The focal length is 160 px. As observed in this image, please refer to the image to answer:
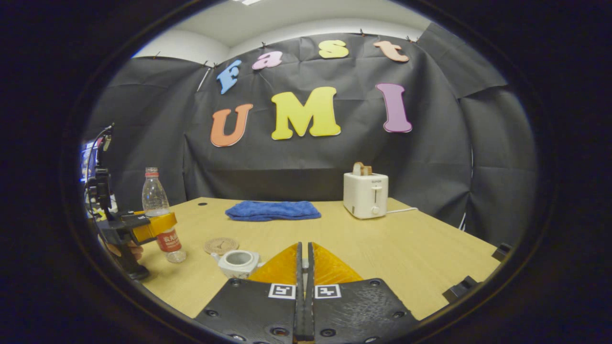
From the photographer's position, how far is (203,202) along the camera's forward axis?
71.7 centimetres

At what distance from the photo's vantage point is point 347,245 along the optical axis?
1.055 feet

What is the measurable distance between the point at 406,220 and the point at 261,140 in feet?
2.475

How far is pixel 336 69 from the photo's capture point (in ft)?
2.034

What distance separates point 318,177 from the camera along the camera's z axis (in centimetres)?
71.6

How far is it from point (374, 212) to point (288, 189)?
1.416 ft

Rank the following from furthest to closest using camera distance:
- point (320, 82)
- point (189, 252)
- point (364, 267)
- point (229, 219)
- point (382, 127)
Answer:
point (320, 82)
point (382, 127)
point (229, 219)
point (189, 252)
point (364, 267)

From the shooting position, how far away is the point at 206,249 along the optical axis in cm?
27.4

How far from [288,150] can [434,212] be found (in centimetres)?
81.0

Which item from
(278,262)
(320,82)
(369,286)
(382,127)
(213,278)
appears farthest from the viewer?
(320,82)

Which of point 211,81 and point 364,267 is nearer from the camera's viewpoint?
point 364,267

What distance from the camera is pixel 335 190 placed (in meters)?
0.718

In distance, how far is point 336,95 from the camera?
0.632m

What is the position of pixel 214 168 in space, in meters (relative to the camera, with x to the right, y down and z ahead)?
(-0.519, -0.121, 0.824)

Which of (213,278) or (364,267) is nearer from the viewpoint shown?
(213,278)

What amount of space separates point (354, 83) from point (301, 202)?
0.712 m

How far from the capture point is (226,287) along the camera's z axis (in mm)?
62

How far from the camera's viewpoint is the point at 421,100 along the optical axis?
49.7cm

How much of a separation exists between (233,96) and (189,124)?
0.360 meters

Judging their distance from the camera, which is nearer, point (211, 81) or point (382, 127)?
point (382, 127)

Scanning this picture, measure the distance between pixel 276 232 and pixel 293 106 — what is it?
0.661 meters

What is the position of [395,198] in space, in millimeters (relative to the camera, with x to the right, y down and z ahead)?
(449, 66, 671)

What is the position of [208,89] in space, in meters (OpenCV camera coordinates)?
(-0.673, -0.795, 0.770)
